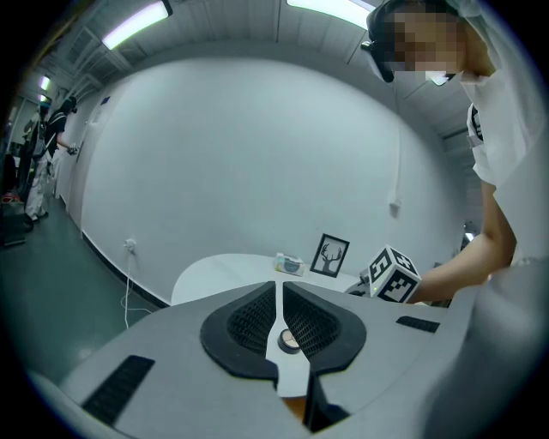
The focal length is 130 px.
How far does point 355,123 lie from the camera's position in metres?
0.70

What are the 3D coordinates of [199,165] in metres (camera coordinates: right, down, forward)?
(-0.463, -0.319, 0.671)

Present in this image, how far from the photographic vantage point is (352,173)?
717 millimetres

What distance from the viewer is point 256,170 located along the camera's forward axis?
0.69m

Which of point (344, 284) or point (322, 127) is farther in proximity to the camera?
point (322, 127)

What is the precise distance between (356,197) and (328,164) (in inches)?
10.50

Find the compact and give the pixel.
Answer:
(288, 341)

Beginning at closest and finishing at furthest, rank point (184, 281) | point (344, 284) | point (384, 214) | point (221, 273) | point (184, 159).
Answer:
point (184, 281) < point (221, 273) < point (344, 284) < point (184, 159) < point (384, 214)

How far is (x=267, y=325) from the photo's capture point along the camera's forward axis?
8.7 cm

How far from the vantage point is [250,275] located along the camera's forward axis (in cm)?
41.1

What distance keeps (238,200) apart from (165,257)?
0.65 meters

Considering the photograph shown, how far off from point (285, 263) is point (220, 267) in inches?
9.77

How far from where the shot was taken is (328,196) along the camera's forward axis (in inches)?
28.21

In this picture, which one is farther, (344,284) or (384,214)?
(384,214)

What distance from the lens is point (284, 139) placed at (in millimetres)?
687

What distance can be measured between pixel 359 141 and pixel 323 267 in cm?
83.6

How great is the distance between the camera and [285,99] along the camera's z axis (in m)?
0.67

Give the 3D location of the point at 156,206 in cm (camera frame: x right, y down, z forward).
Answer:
(-79.4, -8.1, 66.9)
